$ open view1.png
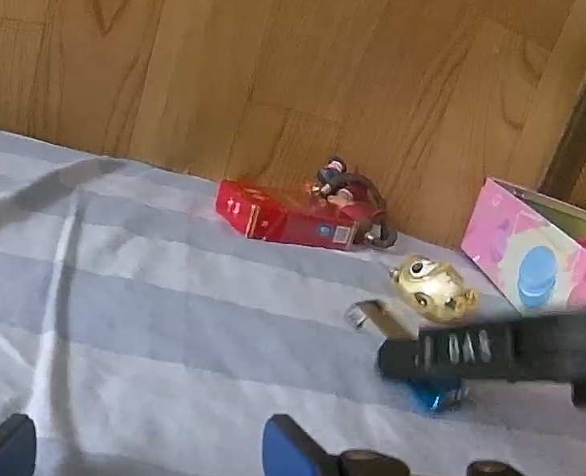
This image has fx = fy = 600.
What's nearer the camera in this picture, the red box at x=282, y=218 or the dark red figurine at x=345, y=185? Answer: The red box
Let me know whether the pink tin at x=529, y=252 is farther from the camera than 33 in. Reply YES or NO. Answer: NO
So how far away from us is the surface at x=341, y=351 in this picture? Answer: About 10.9 in
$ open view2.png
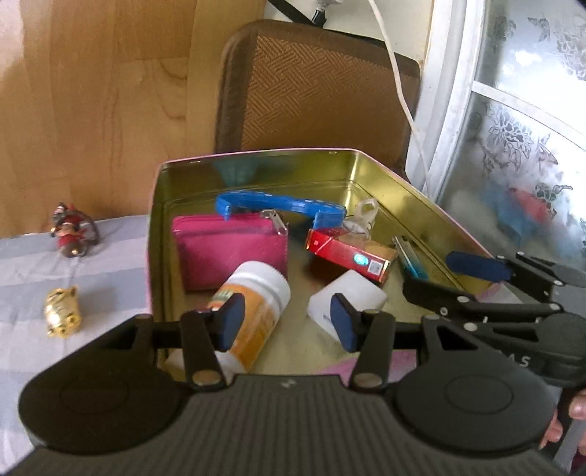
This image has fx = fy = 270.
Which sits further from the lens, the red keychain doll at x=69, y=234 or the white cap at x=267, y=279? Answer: The red keychain doll
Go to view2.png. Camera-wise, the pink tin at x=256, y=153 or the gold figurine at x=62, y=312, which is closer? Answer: The gold figurine
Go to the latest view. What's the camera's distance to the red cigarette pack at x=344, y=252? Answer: About 10.0 in
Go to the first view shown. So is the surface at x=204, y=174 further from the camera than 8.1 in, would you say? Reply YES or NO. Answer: YES
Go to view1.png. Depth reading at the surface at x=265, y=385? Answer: About 9.0 in
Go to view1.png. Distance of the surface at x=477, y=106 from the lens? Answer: About 20.5 in
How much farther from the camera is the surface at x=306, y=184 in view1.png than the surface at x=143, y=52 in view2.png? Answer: 9.9 in
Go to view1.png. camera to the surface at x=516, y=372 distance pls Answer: About 7.0 in
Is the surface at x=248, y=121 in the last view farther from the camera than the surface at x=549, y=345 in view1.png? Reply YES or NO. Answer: YES
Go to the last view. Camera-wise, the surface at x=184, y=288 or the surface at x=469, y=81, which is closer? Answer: The surface at x=184, y=288
